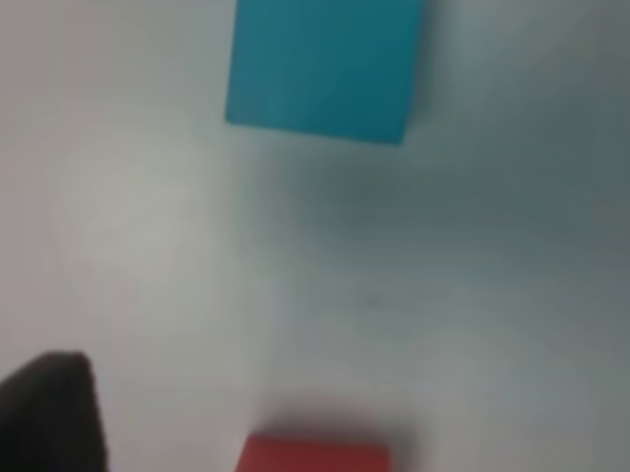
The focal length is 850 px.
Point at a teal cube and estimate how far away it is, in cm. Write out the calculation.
Position in the image: (329, 39)
Edge pixels: (234, 31), (422, 50)
Size in the image = sqrt((422 - 234)**2 + (50 - 31)**2) = 189 px
True size ~ 4.0 cm
Depth = focal length * true size / size in the image = 850 * 4.0 / 189 = 18.0 cm
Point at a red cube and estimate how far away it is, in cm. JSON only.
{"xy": [307, 469], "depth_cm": 21.6}
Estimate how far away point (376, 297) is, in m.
0.228
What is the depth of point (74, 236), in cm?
22.3
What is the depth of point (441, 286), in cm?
22.9
